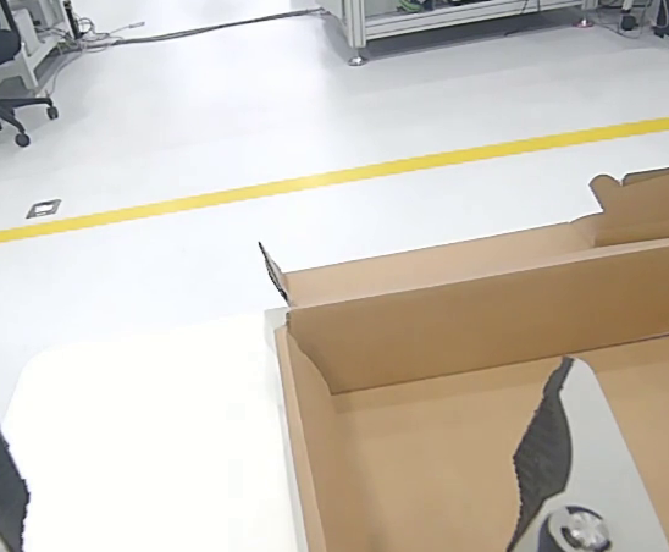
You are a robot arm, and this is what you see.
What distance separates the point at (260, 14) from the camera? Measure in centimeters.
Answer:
383.4 centimeters.
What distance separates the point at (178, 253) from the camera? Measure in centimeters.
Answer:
183.3 centimeters.
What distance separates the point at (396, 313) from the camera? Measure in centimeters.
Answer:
39.4 centimeters.
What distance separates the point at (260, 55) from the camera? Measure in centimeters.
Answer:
324.7 centimeters.
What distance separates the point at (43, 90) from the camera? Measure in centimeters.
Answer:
308.4 centimeters.
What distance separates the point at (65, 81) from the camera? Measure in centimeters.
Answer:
337.0 centimeters.
